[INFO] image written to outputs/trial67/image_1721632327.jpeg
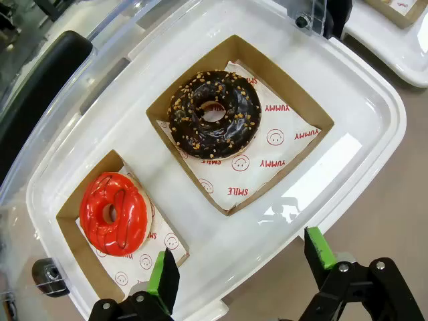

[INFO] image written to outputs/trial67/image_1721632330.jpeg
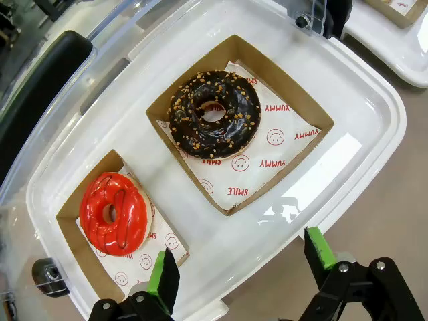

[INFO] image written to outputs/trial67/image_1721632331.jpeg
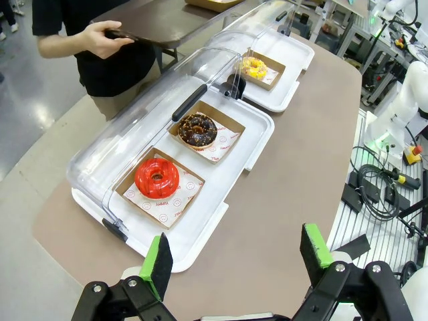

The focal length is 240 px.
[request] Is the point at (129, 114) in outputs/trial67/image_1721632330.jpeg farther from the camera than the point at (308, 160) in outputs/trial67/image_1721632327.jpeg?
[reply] Yep.
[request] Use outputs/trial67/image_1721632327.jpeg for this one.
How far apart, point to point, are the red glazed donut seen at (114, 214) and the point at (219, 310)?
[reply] 15.5cm.
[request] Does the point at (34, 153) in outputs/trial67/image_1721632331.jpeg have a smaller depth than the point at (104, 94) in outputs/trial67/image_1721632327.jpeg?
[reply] Nope.
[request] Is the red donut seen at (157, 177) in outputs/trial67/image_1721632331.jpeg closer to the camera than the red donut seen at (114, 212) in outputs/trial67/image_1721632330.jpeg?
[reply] Nope.
